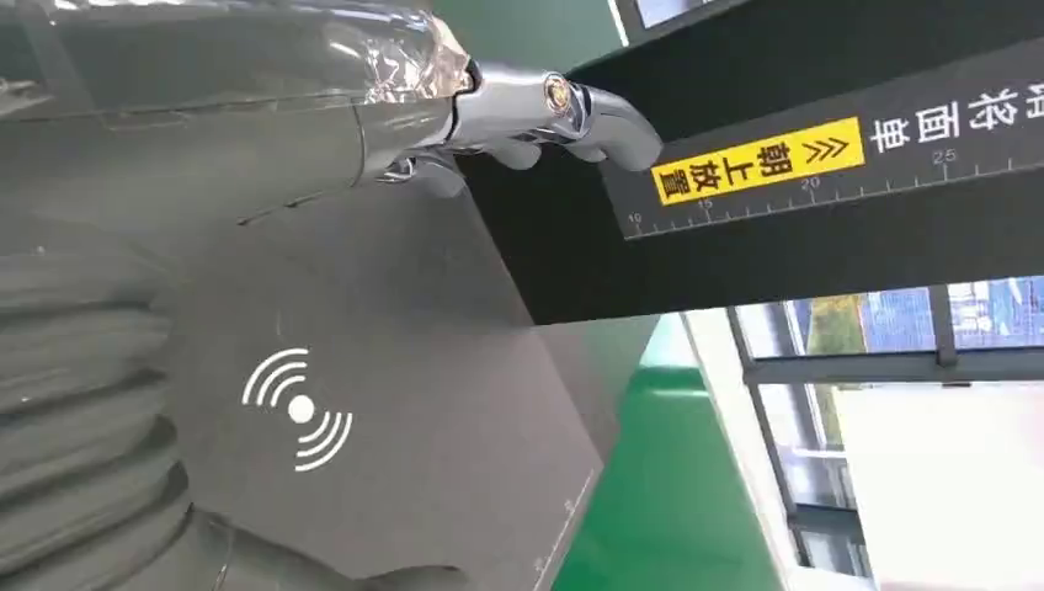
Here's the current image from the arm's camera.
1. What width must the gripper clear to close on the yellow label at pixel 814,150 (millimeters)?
About 17 mm across.
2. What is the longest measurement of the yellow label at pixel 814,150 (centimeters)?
Best guess, 8.1 cm.
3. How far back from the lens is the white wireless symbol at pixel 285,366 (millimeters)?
Close to 206 mm.
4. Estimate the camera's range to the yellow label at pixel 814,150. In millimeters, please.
That's 201 mm.
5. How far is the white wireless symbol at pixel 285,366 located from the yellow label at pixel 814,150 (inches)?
It's about 8.7 in.
